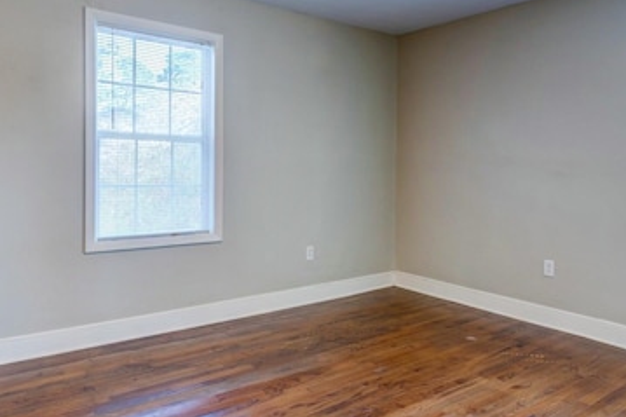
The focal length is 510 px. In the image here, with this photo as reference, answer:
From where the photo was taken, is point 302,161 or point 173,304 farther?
point 302,161

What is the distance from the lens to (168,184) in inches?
147

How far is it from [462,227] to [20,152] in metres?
3.45

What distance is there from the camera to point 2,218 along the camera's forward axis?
3059mm

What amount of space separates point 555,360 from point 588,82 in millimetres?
1934

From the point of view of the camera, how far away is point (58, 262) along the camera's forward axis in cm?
327

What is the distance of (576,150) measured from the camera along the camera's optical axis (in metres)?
3.69

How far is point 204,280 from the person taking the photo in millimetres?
3926

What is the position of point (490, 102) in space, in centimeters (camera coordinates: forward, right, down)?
(421, 150, -90)

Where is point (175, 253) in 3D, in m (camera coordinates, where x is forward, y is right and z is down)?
(3.76, -1.00, 0.32)

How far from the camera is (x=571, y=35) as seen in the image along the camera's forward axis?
143 inches

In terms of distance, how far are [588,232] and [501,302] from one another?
36.6 inches

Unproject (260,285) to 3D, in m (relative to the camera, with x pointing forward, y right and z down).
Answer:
(4.24, -0.43, 0.62)

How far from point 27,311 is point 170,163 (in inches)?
51.5

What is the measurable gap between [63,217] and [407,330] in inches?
97.6

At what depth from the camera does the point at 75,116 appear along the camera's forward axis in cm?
325

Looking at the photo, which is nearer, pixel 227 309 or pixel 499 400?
pixel 499 400

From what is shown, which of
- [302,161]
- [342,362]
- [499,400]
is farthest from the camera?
[302,161]

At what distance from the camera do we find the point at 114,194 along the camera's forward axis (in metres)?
3.51

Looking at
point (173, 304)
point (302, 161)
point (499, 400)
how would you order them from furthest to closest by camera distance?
point (302, 161), point (173, 304), point (499, 400)

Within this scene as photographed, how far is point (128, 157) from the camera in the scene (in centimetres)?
354

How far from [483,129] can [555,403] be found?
92.3 inches

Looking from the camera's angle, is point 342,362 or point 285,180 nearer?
point 342,362
